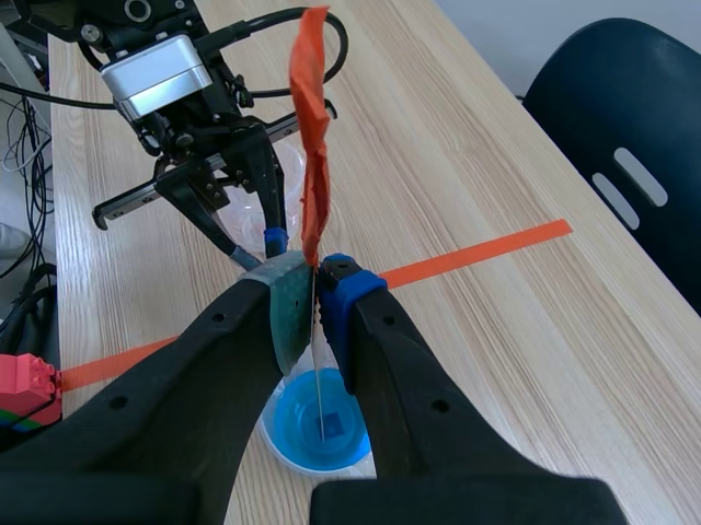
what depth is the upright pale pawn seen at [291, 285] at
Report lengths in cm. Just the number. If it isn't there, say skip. skip
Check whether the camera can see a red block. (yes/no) Yes.
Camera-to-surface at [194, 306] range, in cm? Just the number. 42.0
